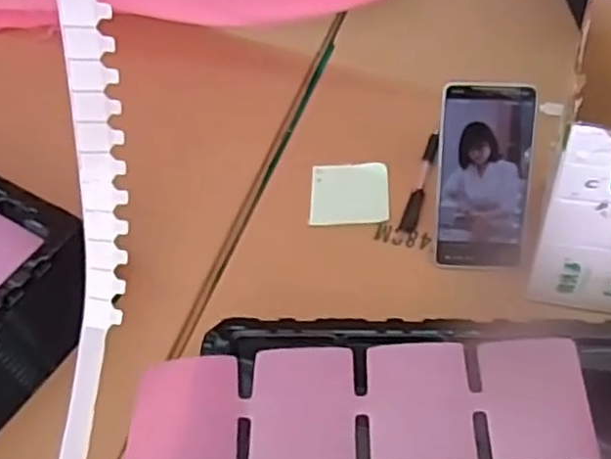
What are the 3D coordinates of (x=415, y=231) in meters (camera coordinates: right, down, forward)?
(0.105, 0.002, 0.666)

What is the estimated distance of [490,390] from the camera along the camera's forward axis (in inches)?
19.99

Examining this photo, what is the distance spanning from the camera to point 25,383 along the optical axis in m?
0.60

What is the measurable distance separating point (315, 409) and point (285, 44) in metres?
0.47

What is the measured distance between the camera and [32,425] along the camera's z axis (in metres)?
0.60

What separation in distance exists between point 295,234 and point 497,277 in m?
0.19

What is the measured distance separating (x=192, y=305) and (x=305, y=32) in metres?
0.37

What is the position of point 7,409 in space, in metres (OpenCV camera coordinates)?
(-0.239, 0.144, 0.597)

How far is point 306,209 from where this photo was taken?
699 millimetres

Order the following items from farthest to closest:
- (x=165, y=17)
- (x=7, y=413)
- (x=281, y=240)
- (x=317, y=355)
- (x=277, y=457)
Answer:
(x=165, y=17)
(x=281, y=240)
(x=7, y=413)
(x=317, y=355)
(x=277, y=457)

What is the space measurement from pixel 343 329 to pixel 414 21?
0.47 m

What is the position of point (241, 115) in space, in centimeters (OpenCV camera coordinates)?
(-6.7, -12.1, 75.4)

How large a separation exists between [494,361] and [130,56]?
0.46m

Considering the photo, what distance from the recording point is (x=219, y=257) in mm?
676

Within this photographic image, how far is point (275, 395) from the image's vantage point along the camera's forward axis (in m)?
0.52

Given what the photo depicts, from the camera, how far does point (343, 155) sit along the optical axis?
0.73 m

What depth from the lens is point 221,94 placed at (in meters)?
0.76

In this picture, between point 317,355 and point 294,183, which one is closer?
point 317,355

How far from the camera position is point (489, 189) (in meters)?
0.60

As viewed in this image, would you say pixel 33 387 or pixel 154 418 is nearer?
pixel 154 418

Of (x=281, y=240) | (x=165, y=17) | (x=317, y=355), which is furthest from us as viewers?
(x=165, y=17)

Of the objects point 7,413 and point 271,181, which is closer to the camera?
point 7,413

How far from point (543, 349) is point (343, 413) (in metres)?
0.15
